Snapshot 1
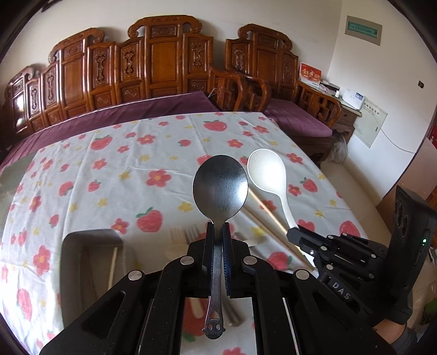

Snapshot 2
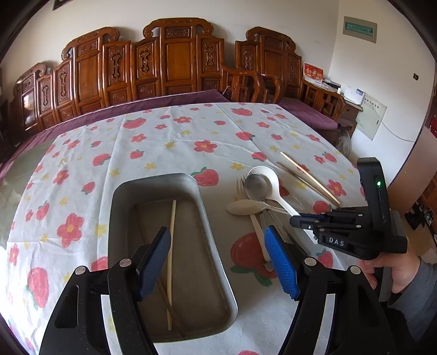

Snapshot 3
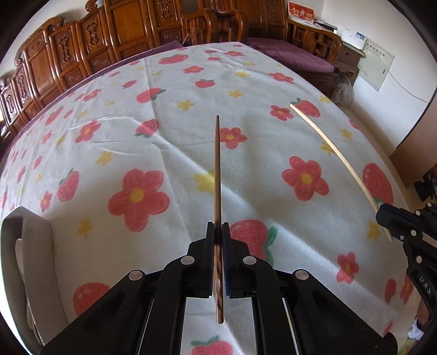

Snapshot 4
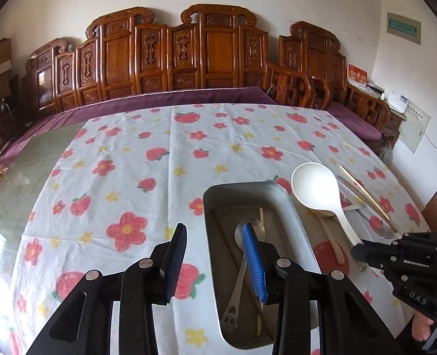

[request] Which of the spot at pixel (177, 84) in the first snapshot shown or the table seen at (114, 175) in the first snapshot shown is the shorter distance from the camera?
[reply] The table seen at (114, 175) in the first snapshot shown
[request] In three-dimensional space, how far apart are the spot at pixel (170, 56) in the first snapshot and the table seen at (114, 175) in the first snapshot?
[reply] 101.2 cm
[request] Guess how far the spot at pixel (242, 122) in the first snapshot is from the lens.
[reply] 57.8 cm
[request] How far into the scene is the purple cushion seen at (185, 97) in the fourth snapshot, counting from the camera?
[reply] 97.6 cm
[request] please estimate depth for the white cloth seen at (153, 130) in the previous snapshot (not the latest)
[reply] 20.0 cm
